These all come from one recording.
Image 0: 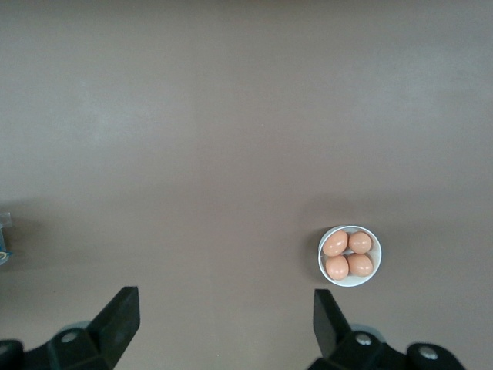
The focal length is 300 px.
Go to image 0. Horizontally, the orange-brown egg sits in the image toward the right.
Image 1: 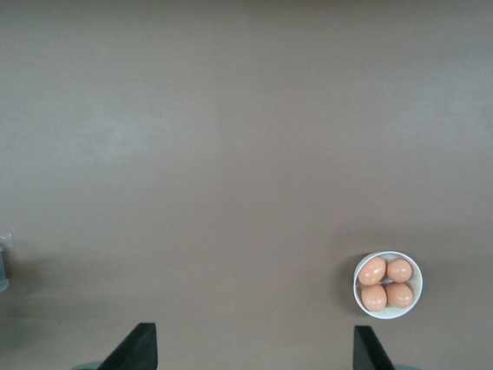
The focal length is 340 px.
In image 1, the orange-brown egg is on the right.
